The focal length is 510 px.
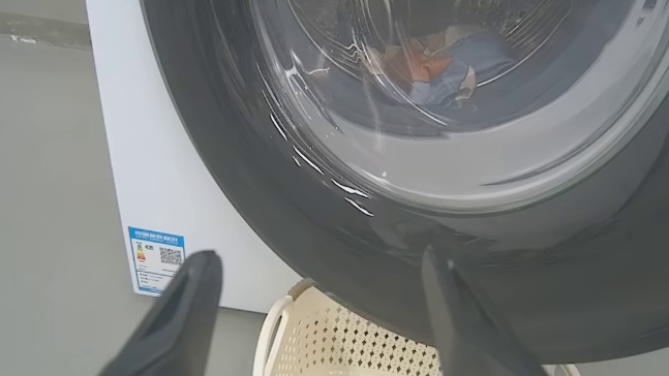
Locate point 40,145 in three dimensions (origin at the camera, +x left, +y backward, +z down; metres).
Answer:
(0.517, -0.891, -0.075)

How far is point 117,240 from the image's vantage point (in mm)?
740

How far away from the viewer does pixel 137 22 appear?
0.45 m

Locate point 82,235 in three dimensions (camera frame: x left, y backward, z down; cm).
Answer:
(36.9, -74.7, 7.0)

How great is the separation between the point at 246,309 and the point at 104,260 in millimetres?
224

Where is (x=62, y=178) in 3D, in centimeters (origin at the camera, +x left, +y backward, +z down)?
(44.4, -83.0, -1.5)

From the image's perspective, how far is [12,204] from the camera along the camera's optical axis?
0.78m

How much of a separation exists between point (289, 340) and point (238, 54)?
0.30 m

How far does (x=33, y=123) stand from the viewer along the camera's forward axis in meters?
0.93

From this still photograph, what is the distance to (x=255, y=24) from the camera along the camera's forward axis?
415 millimetres

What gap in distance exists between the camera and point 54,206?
31.09 inches

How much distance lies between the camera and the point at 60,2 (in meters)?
1.18

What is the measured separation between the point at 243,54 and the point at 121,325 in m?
0.40

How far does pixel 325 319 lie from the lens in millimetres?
583

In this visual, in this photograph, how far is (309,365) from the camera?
0.60m
